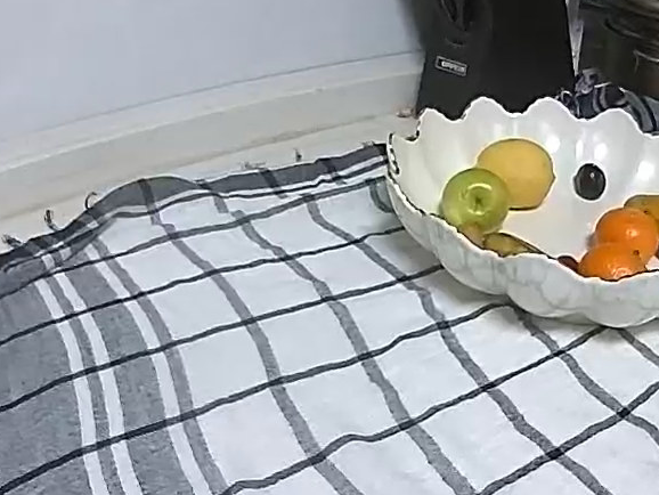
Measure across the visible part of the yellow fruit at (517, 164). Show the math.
Real size ≈ 5.8 cm
Edge pixels: (498, 141), (546, 199)
Size in the image = √((546 - 498)² + (199 - 141)²) = 75 px
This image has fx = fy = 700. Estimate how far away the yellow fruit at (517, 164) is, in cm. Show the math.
Depth = focal length × real size / size in the image = 700 × 5.8 / 75 = 54.1 cm
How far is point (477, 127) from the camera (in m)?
0.571
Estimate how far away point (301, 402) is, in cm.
37.2
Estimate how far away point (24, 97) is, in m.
0.505
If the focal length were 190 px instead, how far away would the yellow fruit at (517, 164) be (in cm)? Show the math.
Depth = focal length × real size / size in the image = 190 × 5.8 / 75 = 14.7 cm
